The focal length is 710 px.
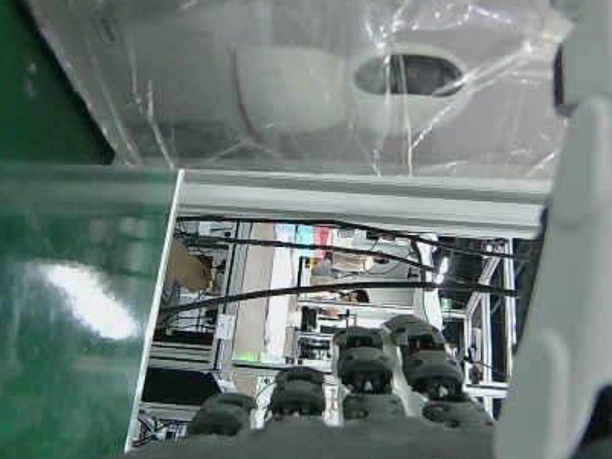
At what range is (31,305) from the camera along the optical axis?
0.17 meters

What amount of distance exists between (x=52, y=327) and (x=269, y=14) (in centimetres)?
10.1

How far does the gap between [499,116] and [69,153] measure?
0.11m

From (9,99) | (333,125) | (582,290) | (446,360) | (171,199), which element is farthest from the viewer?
(171,199)

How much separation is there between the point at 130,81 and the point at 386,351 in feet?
0.35

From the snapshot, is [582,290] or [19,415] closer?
[582,290]

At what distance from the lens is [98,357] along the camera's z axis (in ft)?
0.73

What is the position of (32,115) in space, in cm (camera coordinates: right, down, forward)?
(-6.5, -2.7, 16.8)

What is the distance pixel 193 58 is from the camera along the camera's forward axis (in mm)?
162

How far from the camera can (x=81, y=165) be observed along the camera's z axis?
0.655 ft

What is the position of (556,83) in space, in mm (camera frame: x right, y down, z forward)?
(29, -17, 82)

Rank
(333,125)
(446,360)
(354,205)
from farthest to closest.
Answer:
(354,205) > (446,360) > (333,125)

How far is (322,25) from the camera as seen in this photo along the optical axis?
147 millimetres

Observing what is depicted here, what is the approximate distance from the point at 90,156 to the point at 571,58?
0.16m

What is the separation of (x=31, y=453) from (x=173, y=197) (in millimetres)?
144

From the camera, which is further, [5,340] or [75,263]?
[75,263]

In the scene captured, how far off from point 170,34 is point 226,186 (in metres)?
0.32

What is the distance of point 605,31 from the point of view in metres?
0.08

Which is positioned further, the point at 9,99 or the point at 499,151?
the point at 499,151

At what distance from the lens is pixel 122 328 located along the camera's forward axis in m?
0.24

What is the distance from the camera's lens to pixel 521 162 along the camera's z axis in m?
0.20

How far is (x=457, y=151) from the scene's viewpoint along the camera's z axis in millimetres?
195

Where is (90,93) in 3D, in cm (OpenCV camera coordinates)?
(-5.4, -3.4, 17.9)
